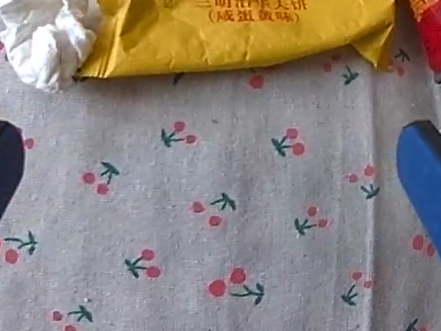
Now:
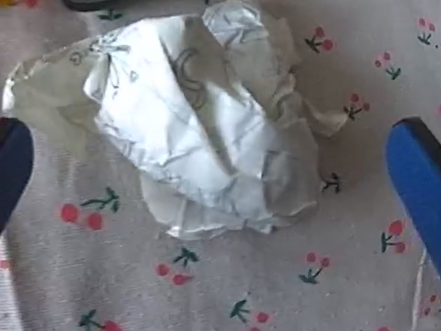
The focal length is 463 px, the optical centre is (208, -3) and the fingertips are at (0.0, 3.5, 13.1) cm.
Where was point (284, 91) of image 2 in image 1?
out of view
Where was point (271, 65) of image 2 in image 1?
out of view
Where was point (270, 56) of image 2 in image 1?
out of view
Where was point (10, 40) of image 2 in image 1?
[388, 102]
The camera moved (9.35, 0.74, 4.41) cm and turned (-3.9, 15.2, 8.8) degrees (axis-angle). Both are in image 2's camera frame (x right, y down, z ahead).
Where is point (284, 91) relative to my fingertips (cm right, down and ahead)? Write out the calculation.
In image 1: out of view, so can't triangulate
Estimated depth ≈ 13.4 cm
Right of the camera = (x - centre x) * depth / focal length = (284 - 208) * 13.4 / 463 = 2.2 cm
Down from the camera = (y - centre y) * depth / focal length = (91 - (-3)) * 13.4 / 463 = 2.7 cm
Offset = (right, down, depth) - fingertips = (2.2, 2.7, 13.4) - (0.0, 3.5, 13.1) = (2.2, -0.8, 0.3) cm
Between the fingers? maybe
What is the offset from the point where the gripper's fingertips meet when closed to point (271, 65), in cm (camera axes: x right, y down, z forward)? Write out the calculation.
In image 1: out of view, so can't triangulate
Estimated depth ≈ 13.8 cm
Right of the camera = (x - centre x) * depth / focal length = (271 - 208) * 13.8 / 463 = 1.9 cm
Down from the camera = (y - centre y) * depth / focal length = (65 - (-3)) * 13.8 / 463 = 2.0 cm
Offset = (right, down, depth) - fingertips = (1.9, 2.0, 13.8) - (0.0, 3.5, 13.1) = (1.9, -1.5, 0.7) cm
Between the fingers? maybe
